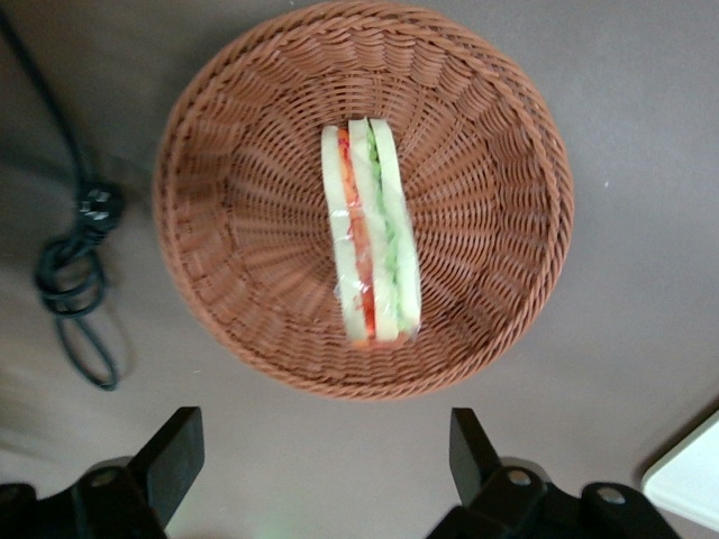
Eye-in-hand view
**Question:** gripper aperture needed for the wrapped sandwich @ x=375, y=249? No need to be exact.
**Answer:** 2 inches

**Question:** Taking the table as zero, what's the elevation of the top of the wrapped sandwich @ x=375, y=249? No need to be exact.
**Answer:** 5 inches

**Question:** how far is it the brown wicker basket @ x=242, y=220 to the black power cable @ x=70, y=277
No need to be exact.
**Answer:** 7 inches

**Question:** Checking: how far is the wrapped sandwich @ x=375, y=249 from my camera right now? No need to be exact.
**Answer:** 11 inches

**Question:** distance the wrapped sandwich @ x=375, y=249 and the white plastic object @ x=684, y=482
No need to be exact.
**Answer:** 18 inches

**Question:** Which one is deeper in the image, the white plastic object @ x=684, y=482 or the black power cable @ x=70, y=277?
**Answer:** the white plastic object

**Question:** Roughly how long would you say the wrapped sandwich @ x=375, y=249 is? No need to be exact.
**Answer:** 6 inches

